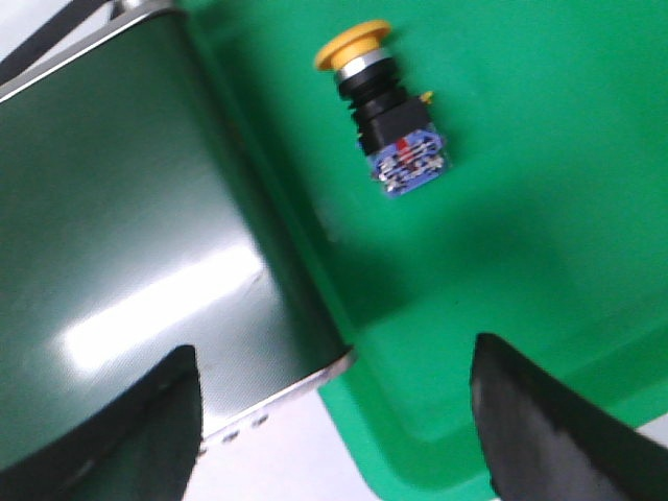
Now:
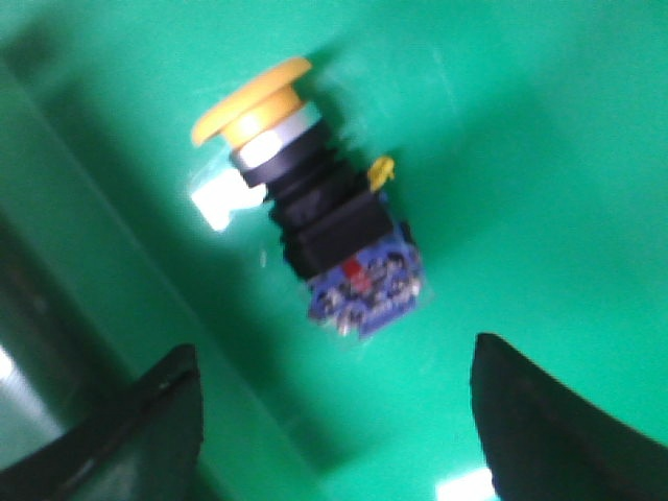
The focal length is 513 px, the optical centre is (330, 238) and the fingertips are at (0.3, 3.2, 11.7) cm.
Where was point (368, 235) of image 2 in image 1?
[413, 126]
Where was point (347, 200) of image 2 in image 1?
[402, 103]
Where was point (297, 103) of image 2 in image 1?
[377, 46]
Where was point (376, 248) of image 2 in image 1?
[418, 134]
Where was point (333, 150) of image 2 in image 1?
[397, 80]
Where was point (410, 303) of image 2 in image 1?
[436, 172]
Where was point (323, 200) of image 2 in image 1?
[388, 101]
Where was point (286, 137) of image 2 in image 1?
[368, 61]
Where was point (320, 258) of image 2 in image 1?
[382, 136]
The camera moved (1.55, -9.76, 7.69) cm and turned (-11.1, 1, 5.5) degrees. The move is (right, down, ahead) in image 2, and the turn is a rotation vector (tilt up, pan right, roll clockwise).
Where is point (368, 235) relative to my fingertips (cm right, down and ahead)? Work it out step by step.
In image 1: (413, 126)
Lens distortion: small
With the camera's turn undone = (413, 126) rotated by (11.1, -1, -5.5) degrees = (392, 9)
Parallax in y = 9 - 235 = -226 px
Pixels from centre = 9 - 238 = -229 px
Depth = (focal length × move down - pixels from centre × move ahead) / parallax = (513 × (-9.76) - (-229) × 7.69) / (-226) = (-5006.88 - (-1761.01)) / (-226) = -3245.87 / (-226) = 14.4 cm
Right of the camera = (x - centre x) × depth / focal length = (368 - 330) × 14.4 / 513 = 1.1 cm
Down from the camera = (y - centre y) × depth / focal length = (235 - 238) × 14.4 / 513 = -0.1 cm
Offset = (right, down, depth) - fingertips = (1.1, -0.1, 14.4) - (0.3, 3.2, 11.7) = (0.8, -3.3, 2.7) cm
Between the fingers? no
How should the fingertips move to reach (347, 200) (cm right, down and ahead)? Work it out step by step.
In image 1: (402, 103)
Lens distortion: small
With the camera's turn undone = (402, 103) rotated by (11.1, -1, -5.5) degrees = (379, -16)
Parallax in y = -16 - 200 = -216 px
Pixels from centre = -16 - 238 = -254 px
Depth = (focal length × move down - pixels from centre × move ahead) / parallax = (513 × (-9.76) - (-254) × 7.69) / (-216) = (-5006.88 - (-1953.26)) / (-216) = -3053.62 / (-216) = 14.1 cm
Right of the camera = (x - centre x) × depth / focal length = (347 - 330) × 14.1 / 513 = 0.5 cm
Down from the camera = (y - centre y) × depth / focal length = (200 - 238) × 14.1 / 513 = -1.0 cm
Offset = (right, down, depth) - fingertips = (0.5, -1.0, 14.1) - (0.3, 3.2, 11.7) = (0.2, -4.2, 2.4) cm
Between the fingers? no
